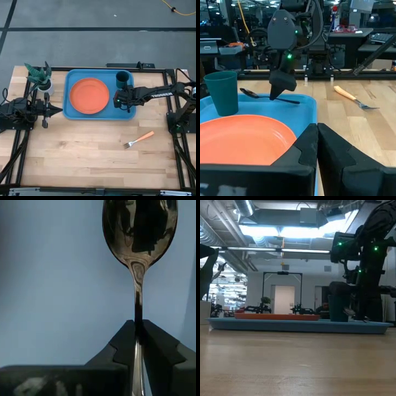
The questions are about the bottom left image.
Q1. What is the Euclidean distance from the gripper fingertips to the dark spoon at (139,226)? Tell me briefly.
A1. The straight-line distance between the gripper tips and the dark spoon at (139,226) is 5.8 cm.

